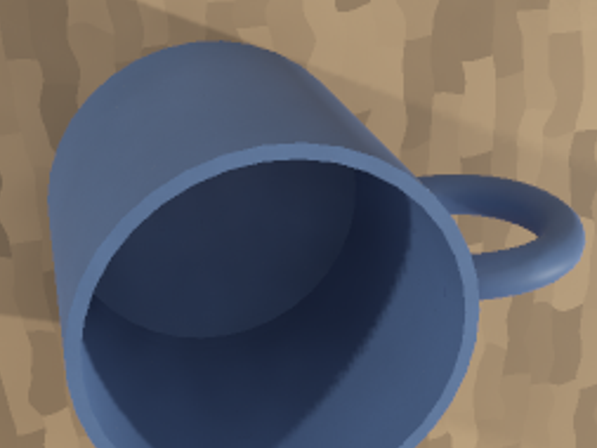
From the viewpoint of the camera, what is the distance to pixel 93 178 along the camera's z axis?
0.696 ft

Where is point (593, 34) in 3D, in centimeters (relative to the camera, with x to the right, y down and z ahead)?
(7.5, -4.8, 28.1)

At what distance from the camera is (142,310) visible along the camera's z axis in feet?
0.899

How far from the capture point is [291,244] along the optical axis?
27.8 centimetres

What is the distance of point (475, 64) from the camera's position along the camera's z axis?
10.85 inches

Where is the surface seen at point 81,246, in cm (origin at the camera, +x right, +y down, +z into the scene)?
(-4.1, 0.4, 19.6)

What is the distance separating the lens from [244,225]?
0.893ft

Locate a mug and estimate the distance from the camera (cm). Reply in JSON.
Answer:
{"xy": [267, 281], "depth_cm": 28.0}

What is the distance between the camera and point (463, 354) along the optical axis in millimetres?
214

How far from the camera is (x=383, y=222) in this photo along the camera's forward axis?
0.840 ft

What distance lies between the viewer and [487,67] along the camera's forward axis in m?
0.277
